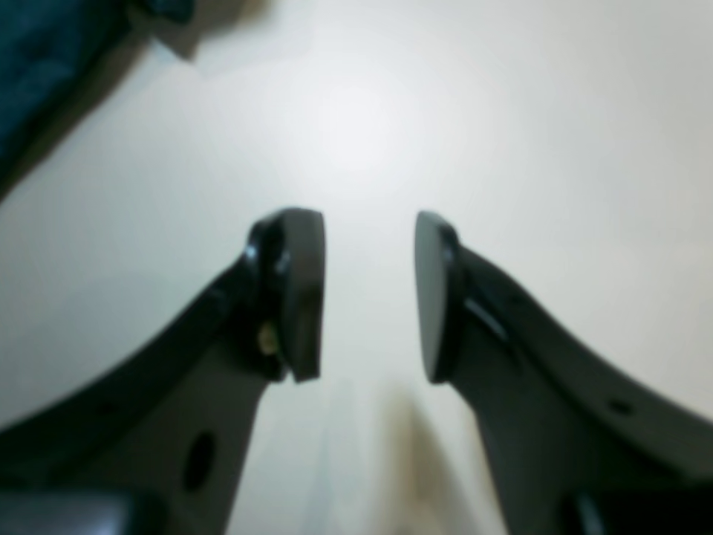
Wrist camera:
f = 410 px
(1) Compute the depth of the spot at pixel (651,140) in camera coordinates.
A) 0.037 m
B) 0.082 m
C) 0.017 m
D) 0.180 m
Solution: D)
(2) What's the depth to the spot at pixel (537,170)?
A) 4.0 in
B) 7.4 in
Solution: B)
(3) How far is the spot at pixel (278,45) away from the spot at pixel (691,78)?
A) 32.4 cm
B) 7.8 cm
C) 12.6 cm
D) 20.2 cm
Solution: D)
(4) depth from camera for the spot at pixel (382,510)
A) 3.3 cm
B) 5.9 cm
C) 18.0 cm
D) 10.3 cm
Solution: C)
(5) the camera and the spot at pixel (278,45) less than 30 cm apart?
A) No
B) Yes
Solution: B)
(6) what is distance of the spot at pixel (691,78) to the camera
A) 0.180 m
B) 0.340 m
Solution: A)
